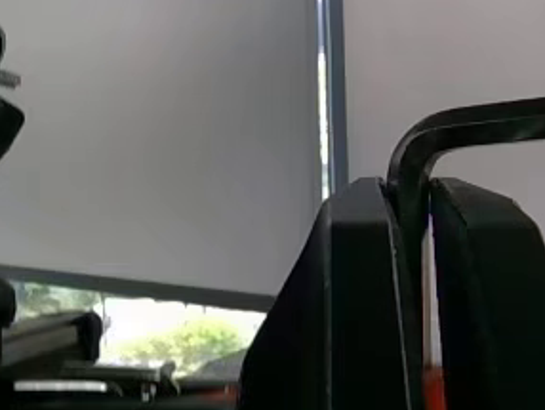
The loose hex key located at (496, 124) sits 3.6 inches from the camera.
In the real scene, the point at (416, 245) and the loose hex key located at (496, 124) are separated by 0.7 inches, point to point.
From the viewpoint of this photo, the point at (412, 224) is 3.6 inches away.
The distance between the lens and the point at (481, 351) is 2.5 inches.
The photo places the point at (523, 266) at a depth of 2.8 inches.
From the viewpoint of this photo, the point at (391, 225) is 3.1 inches away.
